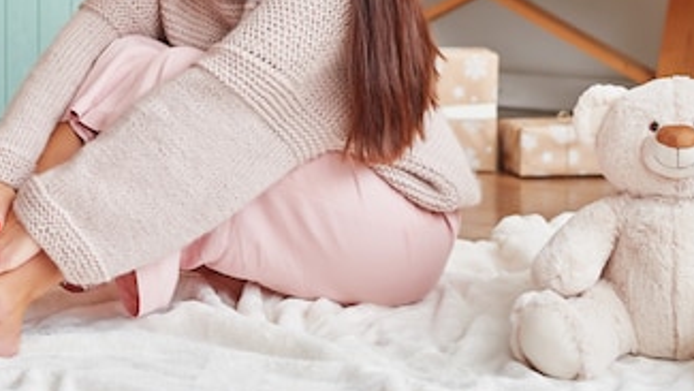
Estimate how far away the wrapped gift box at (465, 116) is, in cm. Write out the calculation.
Edges: (478, 47), (477, 172)
True size ≈ 24.7 cm
Apparent size = √((478 − 477)² + (172 − 47)²) = 125 px
Focal length ≈ 1830 px
Distance from the camera = focal length × true size / apparent size = 1830 × 24.7 / 125 = 361.6 cm
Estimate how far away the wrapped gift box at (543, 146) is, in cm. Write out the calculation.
Edges: (499, 159), (595, 155)
True size ≈ 18.4 cm
Apparent size = √((595 − 499)² + (159 − 155)²) = 96 px
Distance from the camera = focal length × true size / apparent size = 1830 × 18.4 / 96 = 350.8 cm
